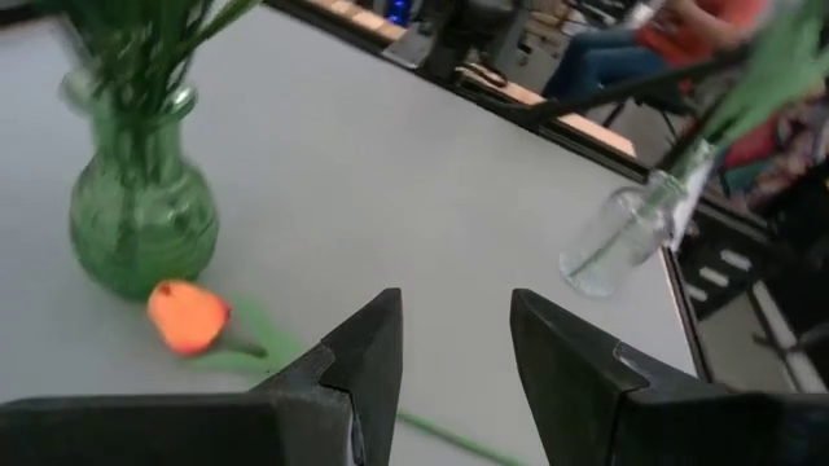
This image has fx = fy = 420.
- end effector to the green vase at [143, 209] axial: 10 cm.
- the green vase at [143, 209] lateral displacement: Left 15 cm.
